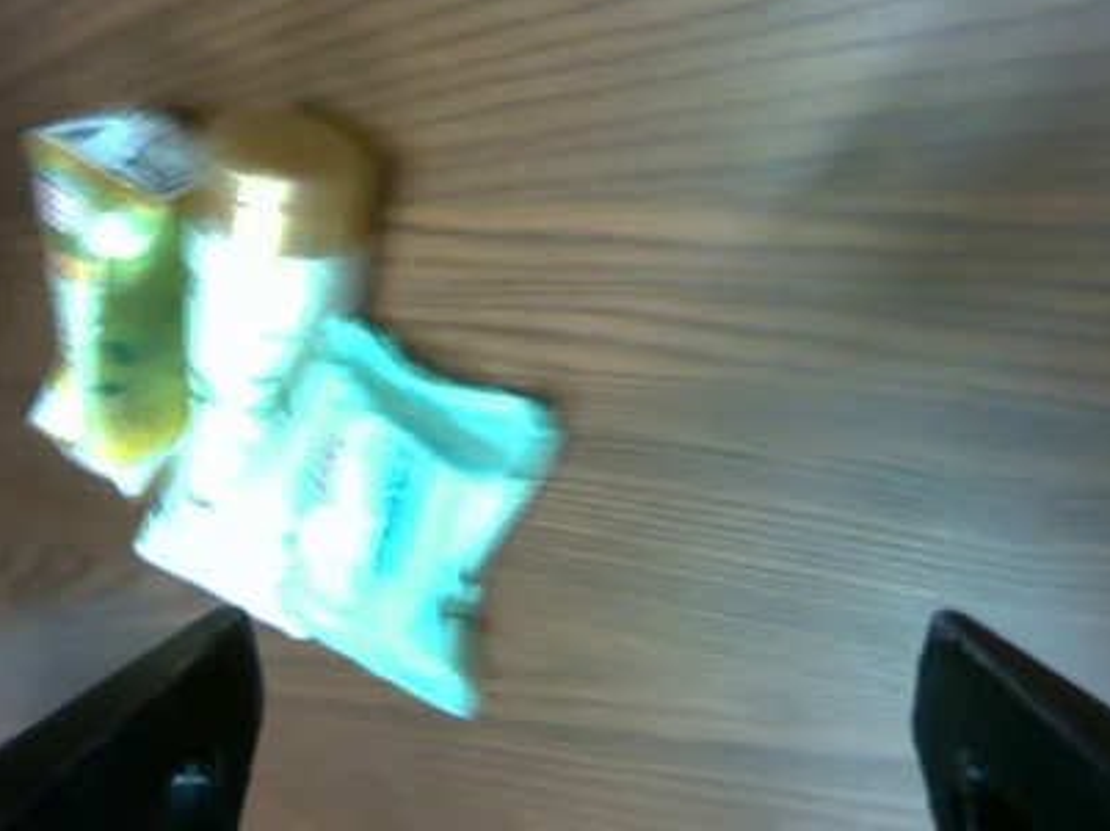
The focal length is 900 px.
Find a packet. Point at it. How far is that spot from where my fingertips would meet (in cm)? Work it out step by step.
Where the fingertips would meet: at (580, 659), depth ~ 9.5 cm
Packet: at (114, 158), depth ~ 27.1 cm
Forward = object depth - fingertip depth = 27.1 - 9.5 = 17.6 cm
Right of the fingertips ~ -14.2 cm
Down from the fingertips ~ -8.7 cm
Straight-line distance = sqrt(forward**2 + right**2 + down**2) = sqrt(17.6**2 + (-14.2)**2 + (-8.7)**2) = 24.2 cm
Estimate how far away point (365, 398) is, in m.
0.287
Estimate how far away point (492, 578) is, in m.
0.319
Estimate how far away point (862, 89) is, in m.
0.219
